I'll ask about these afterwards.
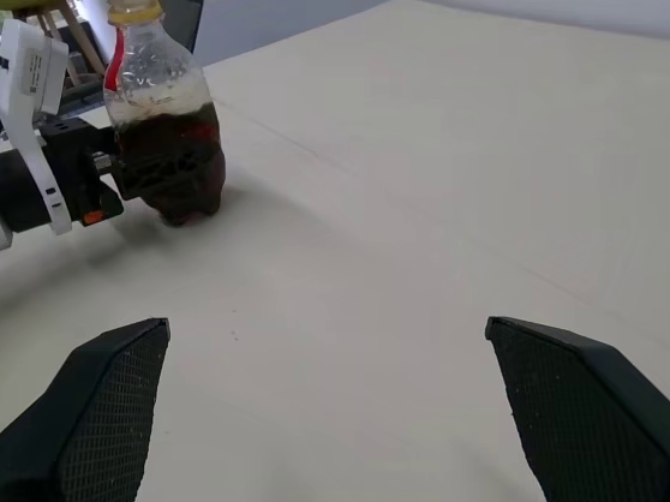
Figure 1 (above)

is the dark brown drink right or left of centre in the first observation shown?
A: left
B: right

A

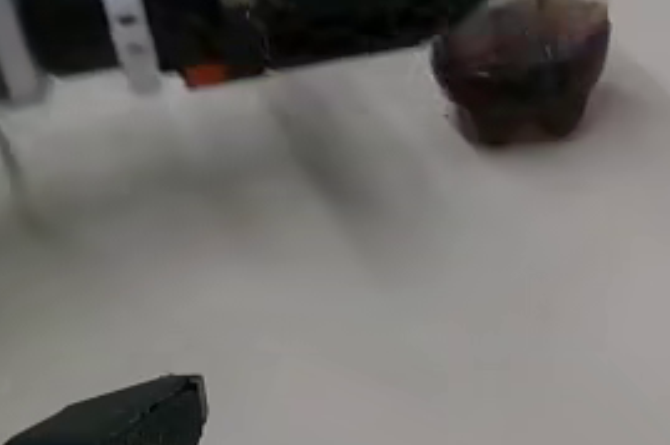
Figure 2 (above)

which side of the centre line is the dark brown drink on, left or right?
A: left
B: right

B

